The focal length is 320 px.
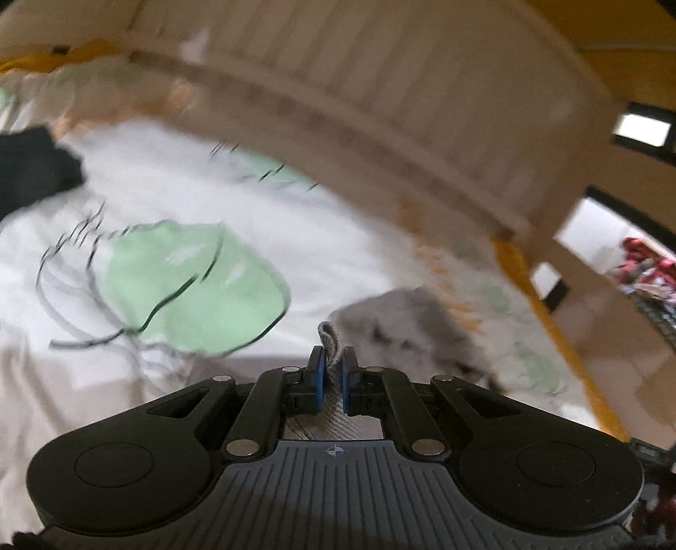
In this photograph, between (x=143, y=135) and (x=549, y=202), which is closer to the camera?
(x=143, y=135)

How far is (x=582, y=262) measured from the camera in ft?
2.724

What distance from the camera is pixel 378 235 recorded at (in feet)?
2.236

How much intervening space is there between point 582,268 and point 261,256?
1027mm

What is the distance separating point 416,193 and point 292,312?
0.833 metres

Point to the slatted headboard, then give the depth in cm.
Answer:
(380,85), 90.1 cm

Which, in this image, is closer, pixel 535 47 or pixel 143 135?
pixel 143 135

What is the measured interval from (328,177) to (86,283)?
713 millimetres

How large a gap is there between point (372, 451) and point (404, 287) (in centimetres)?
50.3

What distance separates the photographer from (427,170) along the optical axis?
1021 millimetres

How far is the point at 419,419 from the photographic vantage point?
0.233 ft

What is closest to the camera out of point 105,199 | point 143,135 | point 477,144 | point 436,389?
point 436,389

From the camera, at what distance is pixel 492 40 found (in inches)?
30.37

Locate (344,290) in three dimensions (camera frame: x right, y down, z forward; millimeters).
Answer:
(15, 11, 458)

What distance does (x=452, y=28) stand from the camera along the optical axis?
2.520 ft

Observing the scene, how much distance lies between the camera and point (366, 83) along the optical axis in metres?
0.899

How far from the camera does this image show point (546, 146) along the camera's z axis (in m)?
0.959

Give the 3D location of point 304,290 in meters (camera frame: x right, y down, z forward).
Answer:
(-0.038, 0.010, 0.416)
